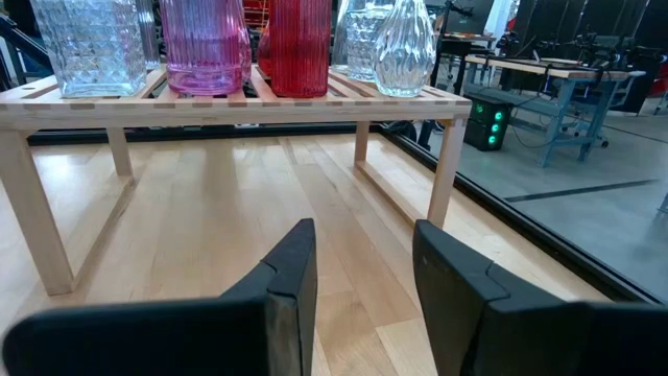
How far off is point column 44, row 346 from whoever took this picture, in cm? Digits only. 3.5
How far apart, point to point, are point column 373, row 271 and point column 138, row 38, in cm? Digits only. 30.1
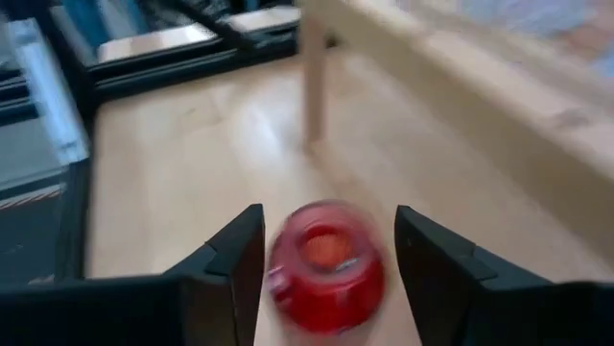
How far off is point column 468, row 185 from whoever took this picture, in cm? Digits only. 28.9
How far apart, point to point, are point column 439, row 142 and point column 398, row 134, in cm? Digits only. 4.4
